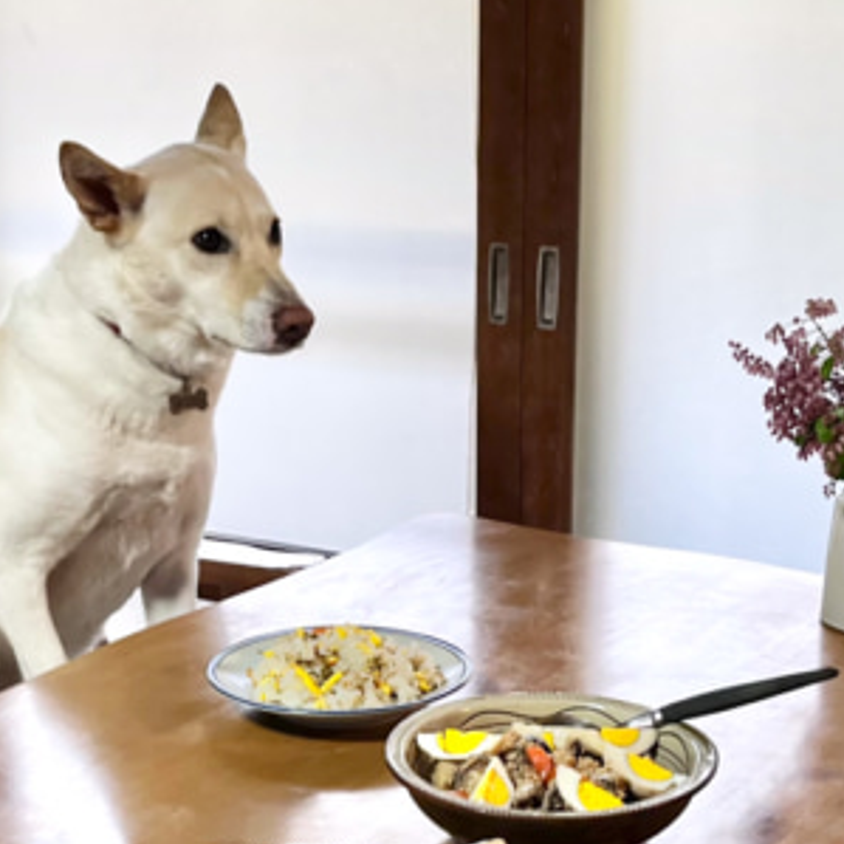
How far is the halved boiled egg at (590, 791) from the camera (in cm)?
116.6
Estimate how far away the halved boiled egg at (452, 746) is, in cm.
125.3
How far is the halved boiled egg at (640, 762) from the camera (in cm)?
120.5
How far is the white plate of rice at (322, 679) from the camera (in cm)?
149.1
